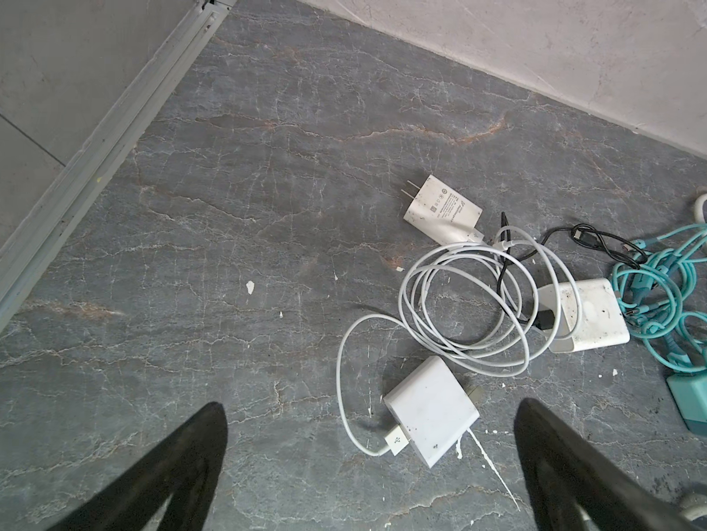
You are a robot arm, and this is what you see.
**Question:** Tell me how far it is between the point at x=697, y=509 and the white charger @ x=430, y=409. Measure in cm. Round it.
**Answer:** That's roughly 24 centimeters.

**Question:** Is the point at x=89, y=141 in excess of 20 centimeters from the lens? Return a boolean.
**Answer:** True

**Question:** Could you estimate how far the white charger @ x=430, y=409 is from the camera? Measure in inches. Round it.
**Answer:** Somewhere near 8 inches.

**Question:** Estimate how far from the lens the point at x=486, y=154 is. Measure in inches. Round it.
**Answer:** Around 12 inches.

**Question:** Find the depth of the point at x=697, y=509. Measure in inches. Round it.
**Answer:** The point at x=697, y=509 sits about 9 inches away.

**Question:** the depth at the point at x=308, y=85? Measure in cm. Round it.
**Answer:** The depth is 32 centimeters.

